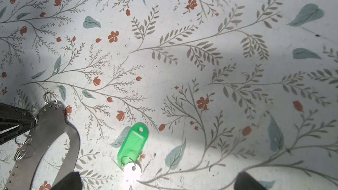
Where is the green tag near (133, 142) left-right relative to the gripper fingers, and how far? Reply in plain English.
To be in line with the green tag near (133, 142), the fingertips should slide 2.7 centimetres to the left.

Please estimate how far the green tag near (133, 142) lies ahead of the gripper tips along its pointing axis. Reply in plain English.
The approach depth from the fingertips to the green tag near (133, 142) is about 7.4 centimetres.

